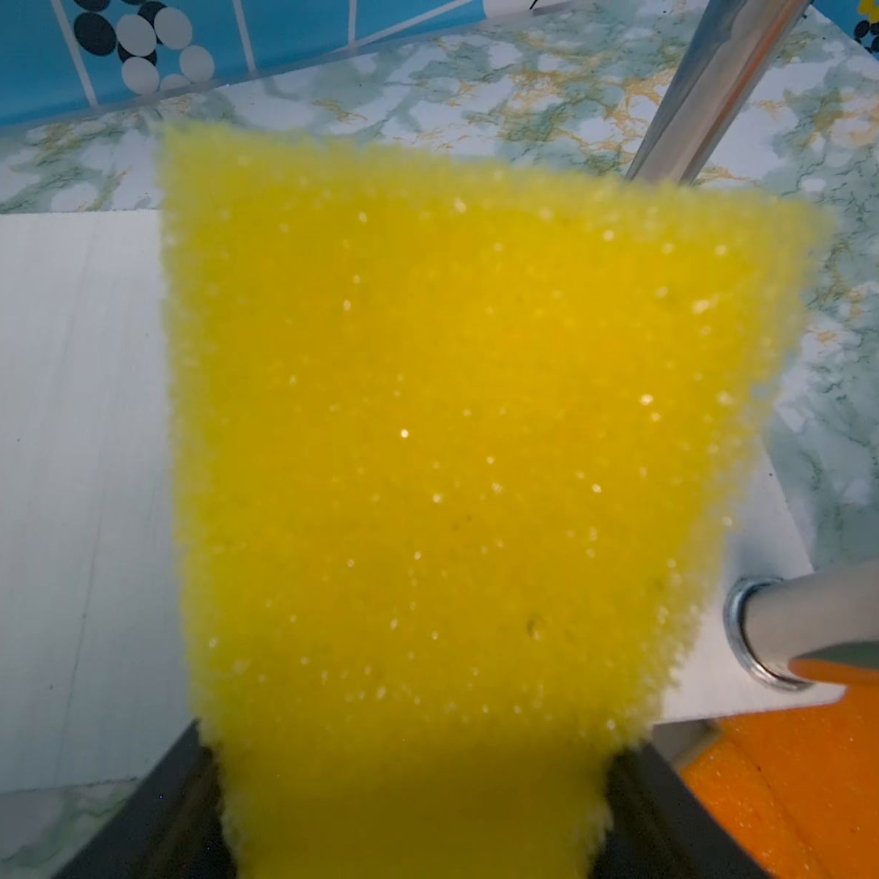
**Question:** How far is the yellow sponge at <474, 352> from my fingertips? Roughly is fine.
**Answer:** about 0.07 m

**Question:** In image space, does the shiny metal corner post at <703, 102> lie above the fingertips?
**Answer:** yes

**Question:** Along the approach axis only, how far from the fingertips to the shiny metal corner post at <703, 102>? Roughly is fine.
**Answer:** about 0.13 m

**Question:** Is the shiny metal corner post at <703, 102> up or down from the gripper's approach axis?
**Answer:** up

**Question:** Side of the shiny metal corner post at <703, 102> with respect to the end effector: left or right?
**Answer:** right

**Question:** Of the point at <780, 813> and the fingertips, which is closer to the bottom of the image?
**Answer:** the point at <780, 813>

